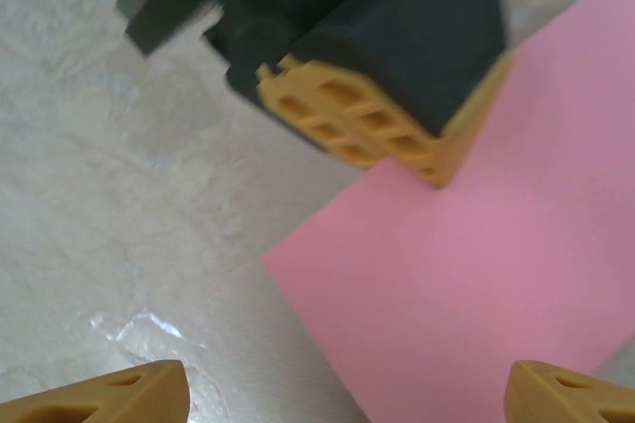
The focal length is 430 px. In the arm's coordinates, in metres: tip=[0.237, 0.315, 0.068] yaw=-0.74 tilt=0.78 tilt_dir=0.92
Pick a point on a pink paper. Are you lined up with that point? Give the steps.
Pink paper: pixel (555, 247)
Where the gripper would land if lowered vertically: (359, 375)
Error right in the image ≈ 0.067 m
Error up in the image ≈ 0.041 m
Image right, in the arm's axes = (cos(yaw), sin(yaw)) = (cos(-0.74), sin(-0.74)) = (0.738, -0.674)
Image up, in the arm's axes = (-sin(yaw), cos(yaw)) = (0.674, 0.738)
Move = error right * image right + error up * image up = 0.067 * (0.738, -0.674) + 0.041 * (0.674, 0.738) = (0.077, -0.015) m
Target = tip + move = (0.237, 0.315) + (0.077, -0.015) = (0.314, 0.300) m
Length of the move = sqrt(0.077^2 + (-0.015)^2) = 0.078 m
Lined up (within 0.02 m)? 0.078 >= 0.02, so no
